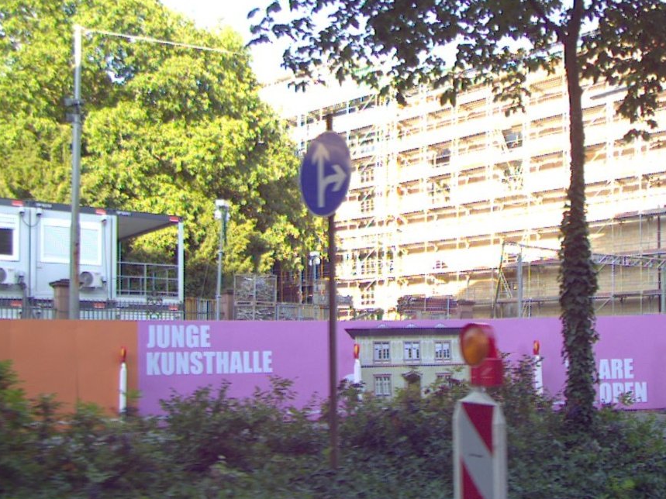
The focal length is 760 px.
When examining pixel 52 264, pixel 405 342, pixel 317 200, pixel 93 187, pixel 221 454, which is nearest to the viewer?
pixel 317 200

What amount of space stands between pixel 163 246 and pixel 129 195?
131 inches

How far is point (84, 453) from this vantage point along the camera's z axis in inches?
202

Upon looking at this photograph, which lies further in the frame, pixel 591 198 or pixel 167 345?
pixel 591 198

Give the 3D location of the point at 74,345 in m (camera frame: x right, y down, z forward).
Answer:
(-4.67, 1.68, 13.78)

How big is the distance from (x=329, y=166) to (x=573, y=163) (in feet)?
9.77

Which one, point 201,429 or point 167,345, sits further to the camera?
point 167,345

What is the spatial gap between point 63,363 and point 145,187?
2406cm

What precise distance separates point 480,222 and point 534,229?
443 centimetres

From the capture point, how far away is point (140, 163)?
36526 millimetres

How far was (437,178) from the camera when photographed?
52.2 metres

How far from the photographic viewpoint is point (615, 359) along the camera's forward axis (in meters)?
16.3

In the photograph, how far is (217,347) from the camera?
48.7 ft

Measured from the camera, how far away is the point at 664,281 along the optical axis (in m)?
40.4

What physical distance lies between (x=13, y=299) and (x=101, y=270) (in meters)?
2.73

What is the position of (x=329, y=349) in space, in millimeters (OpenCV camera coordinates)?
(-78, 1969, 15451)

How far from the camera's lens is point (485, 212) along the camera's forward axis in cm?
4845

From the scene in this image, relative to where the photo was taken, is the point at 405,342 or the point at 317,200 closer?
the point at 317,200

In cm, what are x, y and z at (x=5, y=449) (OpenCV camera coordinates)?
(-219, 129, 501)

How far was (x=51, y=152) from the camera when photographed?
32684 mm

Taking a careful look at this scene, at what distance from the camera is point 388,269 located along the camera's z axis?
51.6 m

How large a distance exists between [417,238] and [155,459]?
4564 centimetres

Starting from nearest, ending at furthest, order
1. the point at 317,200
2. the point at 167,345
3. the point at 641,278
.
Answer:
1. the point at 317,200
2. the point at 167,345
3. the point at 641,278
